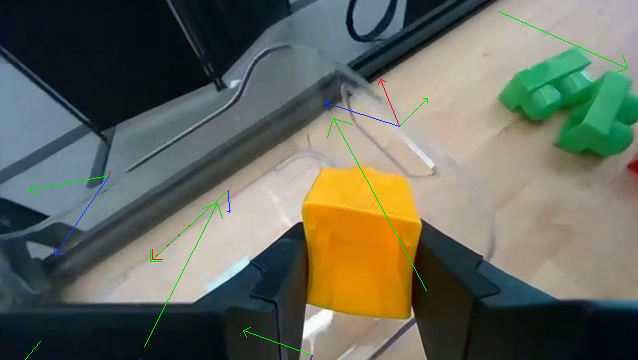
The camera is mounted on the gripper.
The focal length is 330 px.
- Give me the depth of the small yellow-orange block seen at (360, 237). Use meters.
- 0.087 meters
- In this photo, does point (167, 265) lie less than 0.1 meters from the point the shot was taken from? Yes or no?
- no
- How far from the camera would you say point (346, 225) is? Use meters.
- 0.088 meters
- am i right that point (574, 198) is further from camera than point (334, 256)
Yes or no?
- yes
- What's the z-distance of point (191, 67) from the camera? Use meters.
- 1.338 meters
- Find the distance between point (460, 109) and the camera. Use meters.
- 0.296 meters
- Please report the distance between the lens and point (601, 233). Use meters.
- 0.239 meters
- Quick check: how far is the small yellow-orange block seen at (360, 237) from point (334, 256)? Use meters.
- 0.010 meters
